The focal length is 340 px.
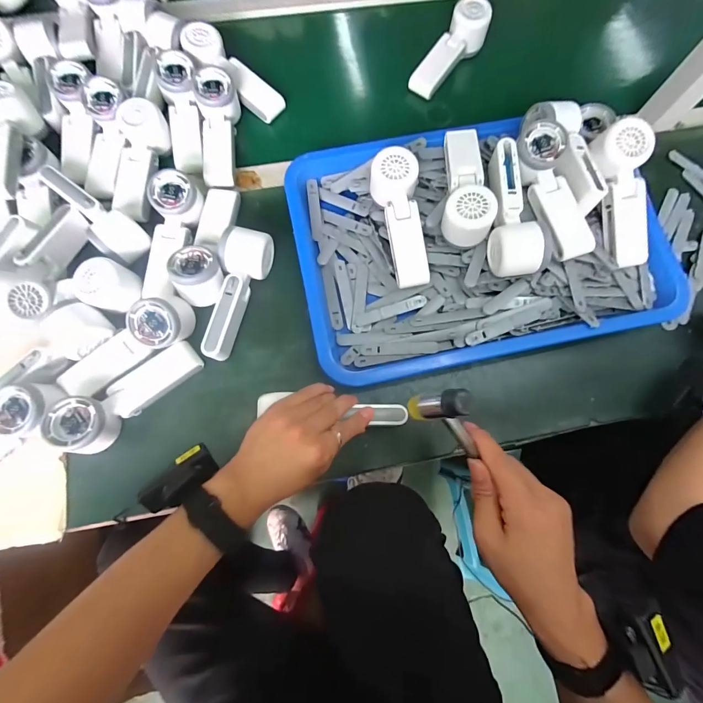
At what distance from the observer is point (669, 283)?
443 millimetres

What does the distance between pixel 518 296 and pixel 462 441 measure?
21.7 centimetres

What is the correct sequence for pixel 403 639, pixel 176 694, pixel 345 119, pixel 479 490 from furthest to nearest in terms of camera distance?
pixel 345 119 > pixel 176 694 > pixel 403 639 > pixel 479 490

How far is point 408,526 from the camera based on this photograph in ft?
1.236

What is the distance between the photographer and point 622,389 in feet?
1.434

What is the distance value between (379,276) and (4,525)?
54.4cm

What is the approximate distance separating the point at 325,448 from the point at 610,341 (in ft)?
1.330

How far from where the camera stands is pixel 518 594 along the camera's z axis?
27.9cm

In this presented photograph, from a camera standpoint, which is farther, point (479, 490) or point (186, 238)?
point (186, 238)

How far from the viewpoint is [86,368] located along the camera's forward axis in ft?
1.354

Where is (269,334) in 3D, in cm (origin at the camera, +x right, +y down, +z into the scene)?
(-10.9, -2.2, 45.5)

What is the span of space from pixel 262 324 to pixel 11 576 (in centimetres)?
77.1

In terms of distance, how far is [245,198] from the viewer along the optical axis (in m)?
0.490

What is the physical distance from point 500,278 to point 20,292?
555 millimetres

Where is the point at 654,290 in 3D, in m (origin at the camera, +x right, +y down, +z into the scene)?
(0.398, -0.080, 0.453)

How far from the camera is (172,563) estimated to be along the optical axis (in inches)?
11.06

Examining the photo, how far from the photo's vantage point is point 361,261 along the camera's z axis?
0.463 metres

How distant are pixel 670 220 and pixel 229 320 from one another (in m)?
0.636

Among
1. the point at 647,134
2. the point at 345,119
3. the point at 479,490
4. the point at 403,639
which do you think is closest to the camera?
the point at 479,490

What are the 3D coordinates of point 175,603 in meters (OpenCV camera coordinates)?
(-0.142, 0.204, 0.278)

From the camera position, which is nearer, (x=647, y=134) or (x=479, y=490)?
(x=479, y=490)

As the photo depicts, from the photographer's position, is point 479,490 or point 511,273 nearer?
point 479,490

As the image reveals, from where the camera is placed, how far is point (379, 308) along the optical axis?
44.6 cm
